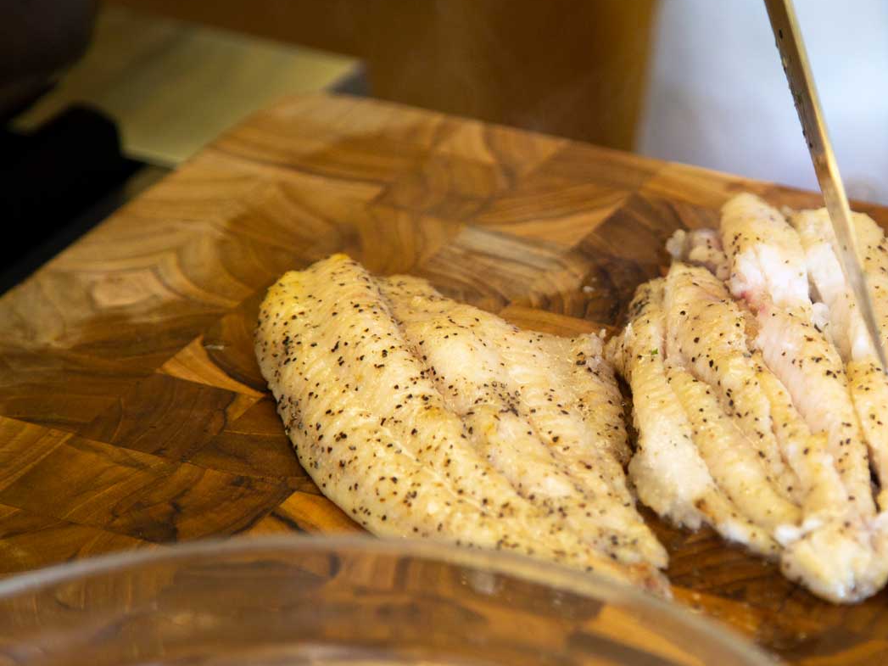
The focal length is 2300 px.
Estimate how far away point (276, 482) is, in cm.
70.2
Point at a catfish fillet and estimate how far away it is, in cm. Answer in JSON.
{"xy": [454, 422], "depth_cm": 70.2}
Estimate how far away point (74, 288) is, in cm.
79.0
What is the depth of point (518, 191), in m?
0.846
